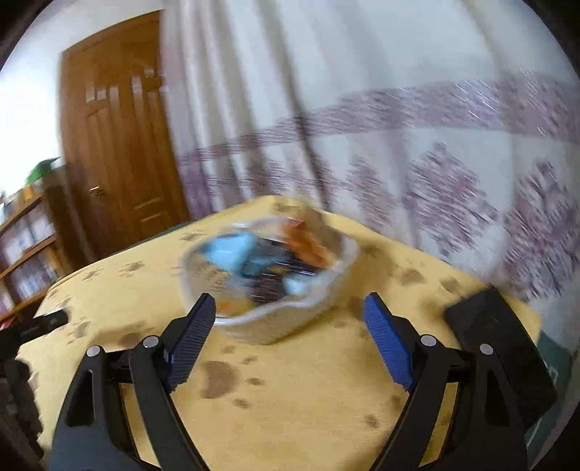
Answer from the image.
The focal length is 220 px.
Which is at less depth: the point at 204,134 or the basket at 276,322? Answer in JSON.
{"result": "basket at 276,322"}
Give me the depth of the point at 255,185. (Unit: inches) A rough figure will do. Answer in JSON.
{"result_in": 28}
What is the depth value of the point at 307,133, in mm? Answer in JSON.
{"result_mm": 417}
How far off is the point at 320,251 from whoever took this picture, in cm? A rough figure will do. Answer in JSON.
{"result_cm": 20}
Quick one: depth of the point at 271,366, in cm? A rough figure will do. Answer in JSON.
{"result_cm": 18}
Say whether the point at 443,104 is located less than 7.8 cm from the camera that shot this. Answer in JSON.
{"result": false}
